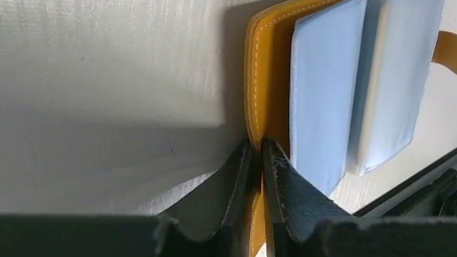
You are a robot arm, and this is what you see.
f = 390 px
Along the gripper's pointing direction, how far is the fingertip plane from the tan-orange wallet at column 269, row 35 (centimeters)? 1.5 cm
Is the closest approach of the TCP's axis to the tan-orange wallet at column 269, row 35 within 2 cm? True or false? false
